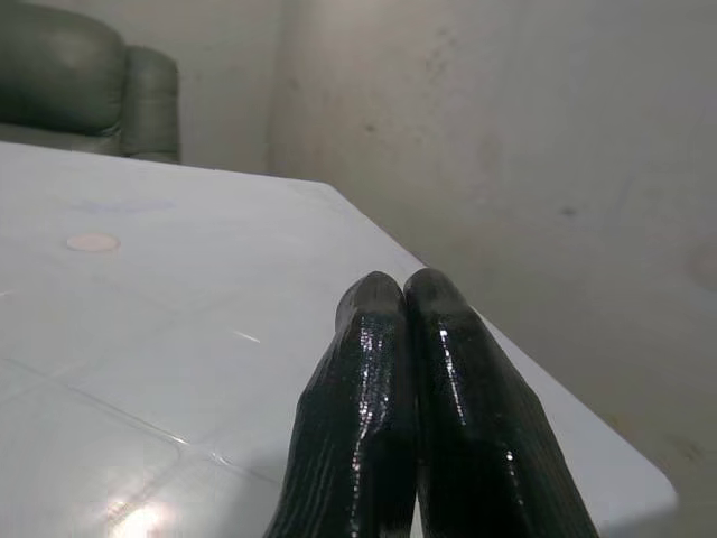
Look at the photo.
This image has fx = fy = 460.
[request] Tell me if the spot at (x=409, y=261) is nearer to the camera than 1 m. Answer in JSON.
[reply] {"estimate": true}
[request] For the log: distance between the spot at (x=409, y=261) and the spot at (x=437, y=133) (metres)? Round it. Answer in JSON.
[reply] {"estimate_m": 0.38}
[request] Estimate the camera's range to the spot at (x=437, y=133). [metres] Round it. Answer in JSON.
[reply] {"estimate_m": 0.86}
[request] Tell me if the spot at (x=29, y=515) is beyond 0.3 m from the camera. Answer in JSON.
[reply] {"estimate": false}
